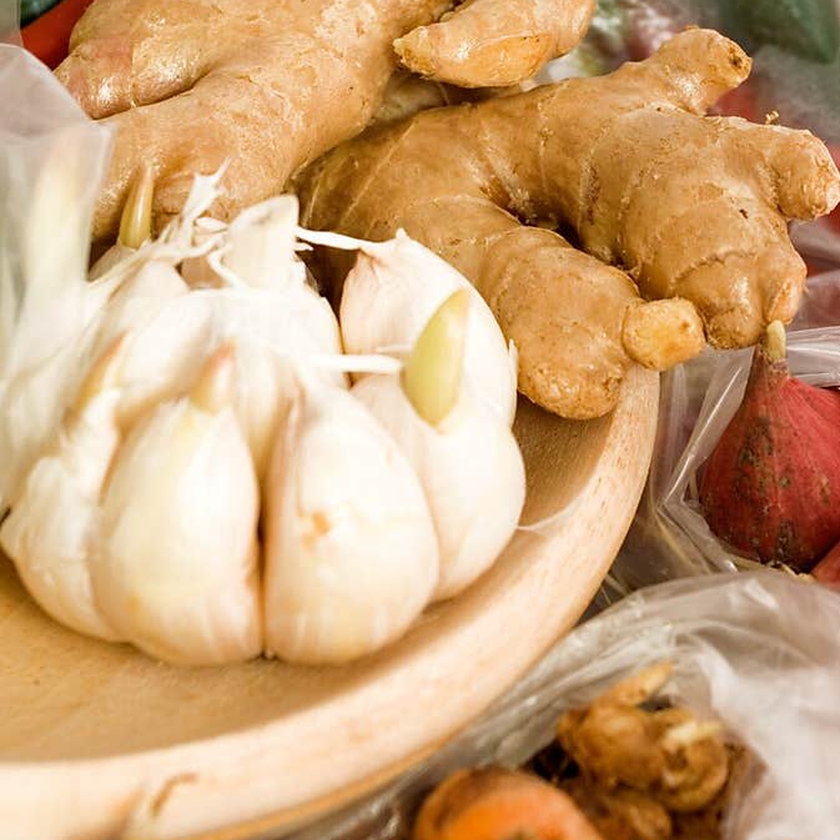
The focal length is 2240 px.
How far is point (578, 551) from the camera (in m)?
0.288
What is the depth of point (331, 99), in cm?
32.2
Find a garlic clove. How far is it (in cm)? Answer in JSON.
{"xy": [185, 531], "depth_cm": 25.9}
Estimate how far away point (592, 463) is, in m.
0.296
